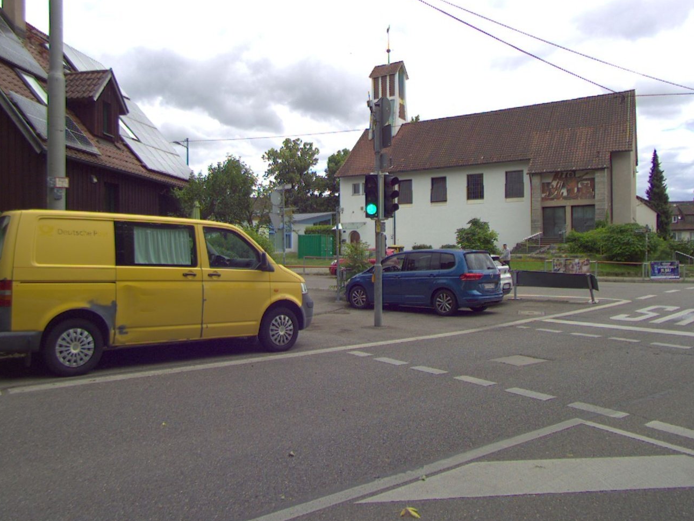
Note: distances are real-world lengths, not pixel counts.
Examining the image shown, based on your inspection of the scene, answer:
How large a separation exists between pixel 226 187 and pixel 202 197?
897 millimetres

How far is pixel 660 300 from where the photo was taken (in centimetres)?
1566

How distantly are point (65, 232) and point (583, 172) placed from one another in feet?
138

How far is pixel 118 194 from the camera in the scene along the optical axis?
53.1ft

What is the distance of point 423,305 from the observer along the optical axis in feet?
47.7

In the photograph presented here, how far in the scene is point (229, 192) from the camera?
1781 cm

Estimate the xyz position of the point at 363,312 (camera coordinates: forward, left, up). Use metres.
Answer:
(12.84, -0.37, -1.20)

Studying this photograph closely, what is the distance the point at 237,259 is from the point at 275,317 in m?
1.08

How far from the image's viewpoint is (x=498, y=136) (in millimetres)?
47842

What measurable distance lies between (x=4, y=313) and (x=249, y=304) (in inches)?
125

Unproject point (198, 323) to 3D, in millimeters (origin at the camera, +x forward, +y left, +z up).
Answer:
(7190, 2058, -832)

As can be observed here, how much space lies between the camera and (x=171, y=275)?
691 cm

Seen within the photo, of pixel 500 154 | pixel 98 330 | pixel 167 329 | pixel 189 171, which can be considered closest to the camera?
pixel 98 330

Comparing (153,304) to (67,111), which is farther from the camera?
(67,111)

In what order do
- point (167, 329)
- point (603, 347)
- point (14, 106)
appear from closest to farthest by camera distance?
point (167, 329) → point (603, 347) → point (14, 106)

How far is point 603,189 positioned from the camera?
4258 centimetres

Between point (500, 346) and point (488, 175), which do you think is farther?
point (488, 175)

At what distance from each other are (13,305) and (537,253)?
104 ft

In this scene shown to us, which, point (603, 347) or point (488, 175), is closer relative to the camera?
point (603, 347)

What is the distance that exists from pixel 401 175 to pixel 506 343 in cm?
4280

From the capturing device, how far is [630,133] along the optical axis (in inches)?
1986

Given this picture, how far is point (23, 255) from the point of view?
228 inches

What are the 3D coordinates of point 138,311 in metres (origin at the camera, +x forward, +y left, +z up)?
(6.61, 2.68, -0.64)
